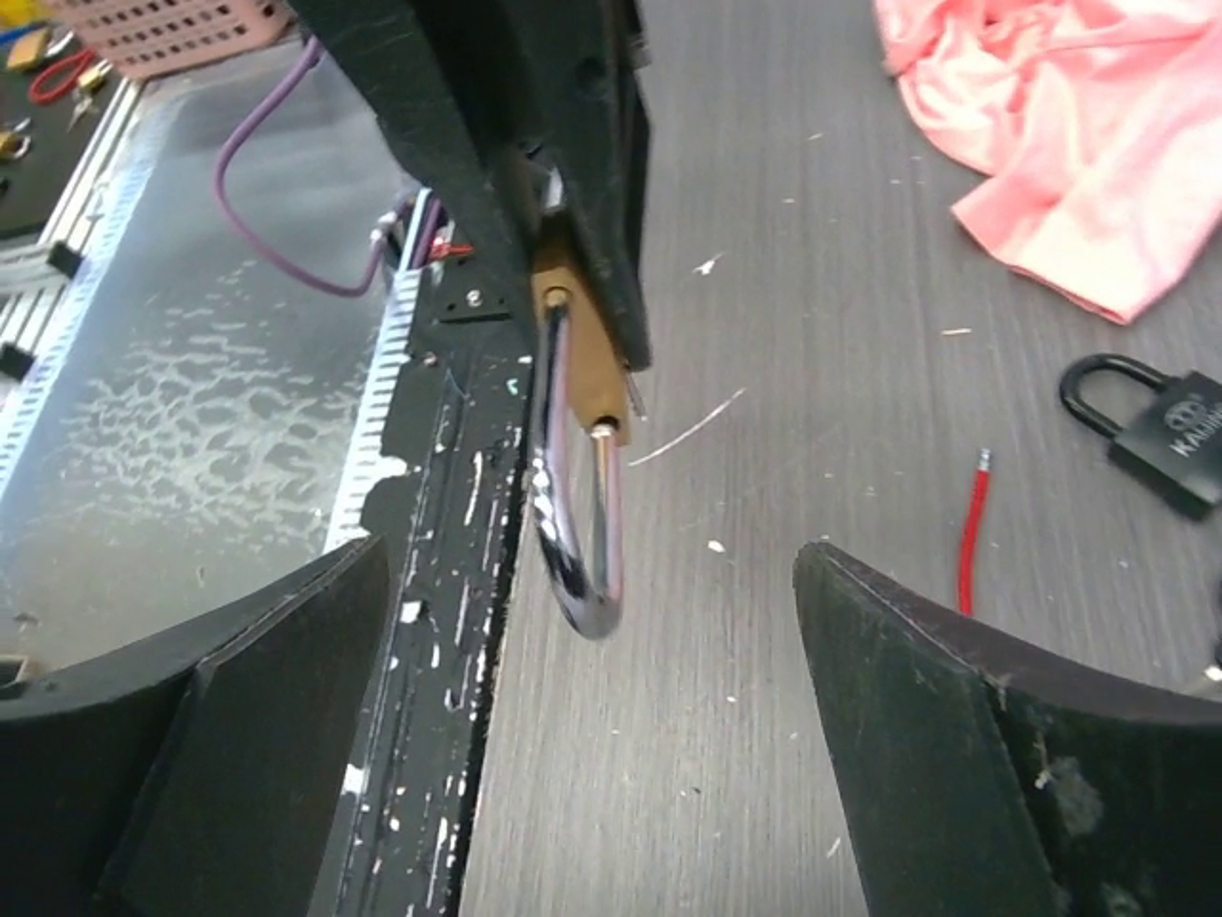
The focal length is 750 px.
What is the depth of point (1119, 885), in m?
0.062
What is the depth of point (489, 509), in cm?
45.8
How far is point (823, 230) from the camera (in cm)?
46.9
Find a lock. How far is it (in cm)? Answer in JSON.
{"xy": [1169, 447], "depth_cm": 32.9}
